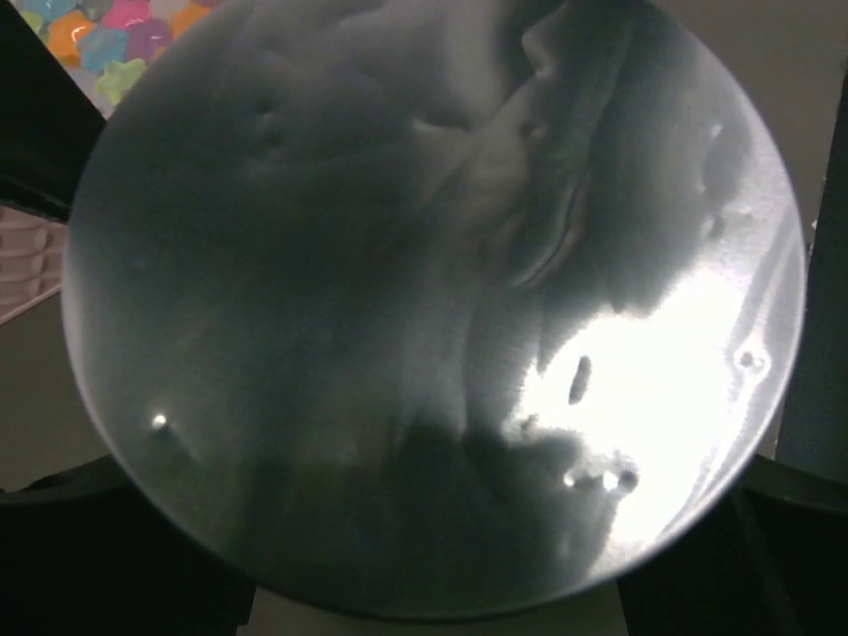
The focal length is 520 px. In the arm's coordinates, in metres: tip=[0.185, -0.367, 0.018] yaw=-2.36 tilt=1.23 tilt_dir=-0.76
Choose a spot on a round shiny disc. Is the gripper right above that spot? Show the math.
Round shiny disc: pixel (433, 284)
Spot straight below the gripper: (434, 385)
Gap right in the picture ≈ 0.010 m
Gap up in the picture ≈ -0.010 m (as if seen from straight overhead; perspective puts the point's pixel above the landing spot)
Picture right, in the arm's axes = (cos(yaw), sin(yaw)) = (cos(-2.36), sin(-2.36)) = (-0.710, -0.704)
Picture up, in the arm's axes = (-sin(yaw), cos(yaw)) = (0.704, -0.710)
Move = gap right × picture right + gap up × picture up = 0.010 × (-0.710, -0.704) + (-0.010) × (0.704, -0.710) = (-0.014, 0.000) m
Target = tip + move = (0.185, -0.367) + (-0.014, 0.000) = (0.171, -0.367) m
Length of the move = √((-0.014)² + 0.000²) = 0.014 m
Lined up (within 0.02 m)? 0.014 < 0.02, so yes
